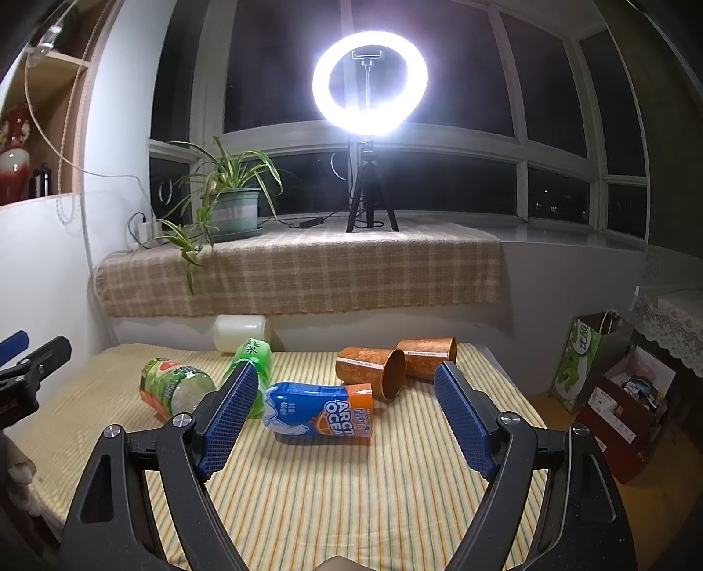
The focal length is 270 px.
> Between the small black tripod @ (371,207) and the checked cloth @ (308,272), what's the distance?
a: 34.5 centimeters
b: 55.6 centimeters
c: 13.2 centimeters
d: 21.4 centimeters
d
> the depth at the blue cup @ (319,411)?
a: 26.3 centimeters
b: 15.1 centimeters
a
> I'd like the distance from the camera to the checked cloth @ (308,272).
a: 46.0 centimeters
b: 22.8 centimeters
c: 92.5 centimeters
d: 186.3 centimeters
a
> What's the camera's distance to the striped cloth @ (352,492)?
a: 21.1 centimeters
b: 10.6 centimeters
a
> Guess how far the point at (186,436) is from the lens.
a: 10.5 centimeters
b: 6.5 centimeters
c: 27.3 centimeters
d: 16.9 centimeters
b
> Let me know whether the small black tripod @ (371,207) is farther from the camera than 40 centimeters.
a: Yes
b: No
a
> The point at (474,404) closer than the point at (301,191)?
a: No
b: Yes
b
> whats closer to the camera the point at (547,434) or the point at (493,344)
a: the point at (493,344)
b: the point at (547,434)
b
